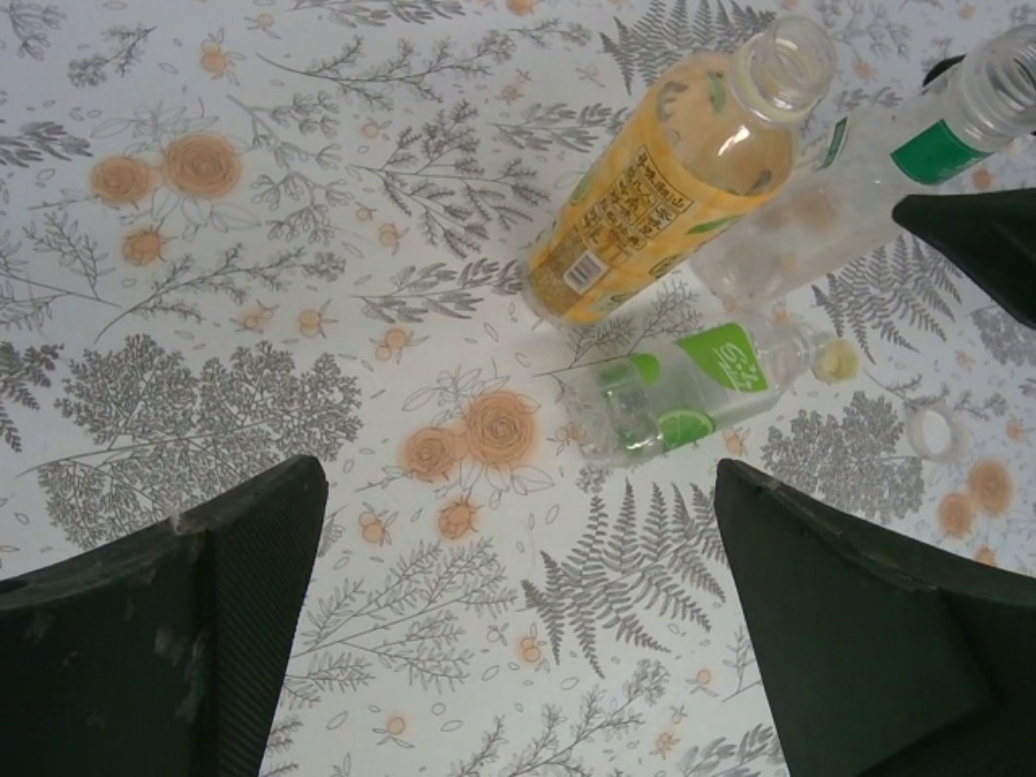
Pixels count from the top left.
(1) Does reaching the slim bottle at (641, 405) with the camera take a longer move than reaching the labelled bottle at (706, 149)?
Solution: yes
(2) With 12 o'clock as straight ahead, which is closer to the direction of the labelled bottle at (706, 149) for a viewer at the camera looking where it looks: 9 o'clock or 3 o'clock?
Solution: 3 o'clock
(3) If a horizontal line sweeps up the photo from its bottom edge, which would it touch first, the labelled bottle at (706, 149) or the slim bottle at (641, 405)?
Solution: the slim bottle
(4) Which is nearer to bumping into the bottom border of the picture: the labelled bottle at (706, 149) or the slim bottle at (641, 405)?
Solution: the slim bottle
